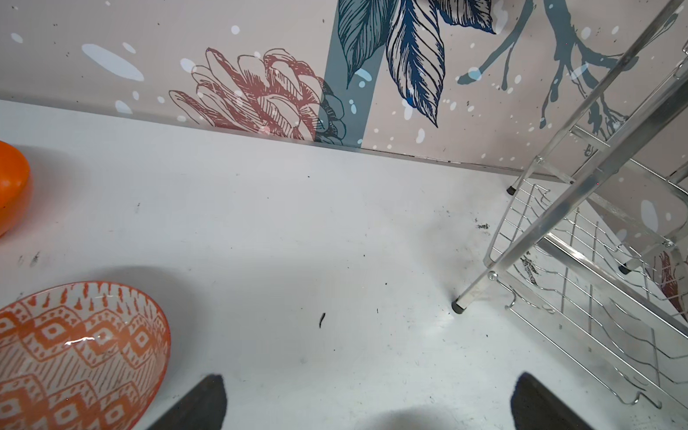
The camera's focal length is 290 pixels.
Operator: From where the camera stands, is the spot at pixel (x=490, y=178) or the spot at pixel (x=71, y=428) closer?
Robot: The spot at pixel (x=71, y=428).
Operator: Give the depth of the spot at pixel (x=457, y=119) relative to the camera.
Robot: 553 millimeters.
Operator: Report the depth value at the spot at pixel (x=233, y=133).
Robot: 508 millimeters.
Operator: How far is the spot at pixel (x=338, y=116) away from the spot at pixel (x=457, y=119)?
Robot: 229 millimeters.
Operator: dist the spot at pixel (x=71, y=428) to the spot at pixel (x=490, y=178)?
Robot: 635 millimeters.
